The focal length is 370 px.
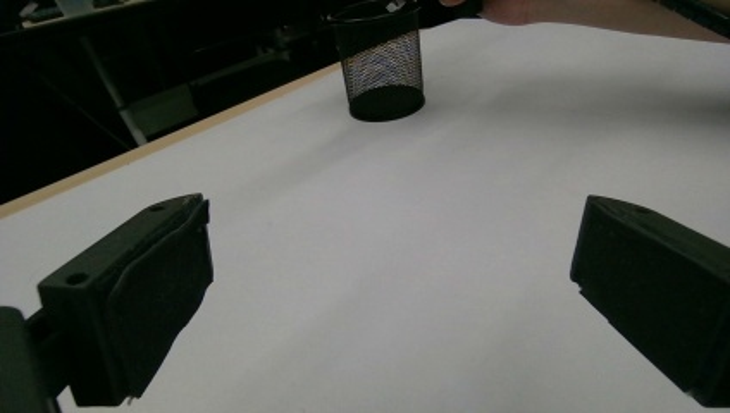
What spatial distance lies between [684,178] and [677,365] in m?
0.239

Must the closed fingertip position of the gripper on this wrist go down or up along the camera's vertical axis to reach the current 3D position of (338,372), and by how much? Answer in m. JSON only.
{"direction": "down", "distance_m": 0.070}

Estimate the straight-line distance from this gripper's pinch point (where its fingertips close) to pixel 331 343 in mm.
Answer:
99

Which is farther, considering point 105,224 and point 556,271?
point 105,224

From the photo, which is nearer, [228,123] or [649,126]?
[649,126]

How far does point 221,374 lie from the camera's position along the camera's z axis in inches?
7.11

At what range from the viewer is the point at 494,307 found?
0.614ft

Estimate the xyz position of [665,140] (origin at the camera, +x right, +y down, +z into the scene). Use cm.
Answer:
(23.1, -5.0, 28.3)

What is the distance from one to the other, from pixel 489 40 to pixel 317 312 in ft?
1.731

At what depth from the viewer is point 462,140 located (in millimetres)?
327

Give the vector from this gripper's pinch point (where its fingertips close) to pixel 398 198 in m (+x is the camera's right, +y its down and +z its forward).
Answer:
(0.015, -0.012, 0.161)

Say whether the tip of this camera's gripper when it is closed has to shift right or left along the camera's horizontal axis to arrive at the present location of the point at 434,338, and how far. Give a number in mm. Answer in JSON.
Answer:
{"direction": "right", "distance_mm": 24}

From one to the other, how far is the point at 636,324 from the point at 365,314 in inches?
5.34

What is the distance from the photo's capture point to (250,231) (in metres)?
0.269

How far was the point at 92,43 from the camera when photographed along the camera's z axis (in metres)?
1.304

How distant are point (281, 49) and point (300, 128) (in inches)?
44.78

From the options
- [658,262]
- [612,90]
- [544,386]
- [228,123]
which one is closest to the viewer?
[658,262]

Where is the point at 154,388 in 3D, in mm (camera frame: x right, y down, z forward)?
(-102, 89, 180)

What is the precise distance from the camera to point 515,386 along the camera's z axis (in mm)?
155

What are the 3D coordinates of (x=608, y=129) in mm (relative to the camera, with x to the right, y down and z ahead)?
(203, -63, 307)

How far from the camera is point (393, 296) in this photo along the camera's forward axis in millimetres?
202

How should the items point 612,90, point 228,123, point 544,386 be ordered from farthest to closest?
point 228,123
point 612,90
point 544,386

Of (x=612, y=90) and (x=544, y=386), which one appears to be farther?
(x=612, y=90)

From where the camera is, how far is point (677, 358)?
0.224ft

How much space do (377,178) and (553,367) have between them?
18.2 cm

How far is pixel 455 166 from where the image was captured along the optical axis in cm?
29.7

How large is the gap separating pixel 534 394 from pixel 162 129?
1.753 meters
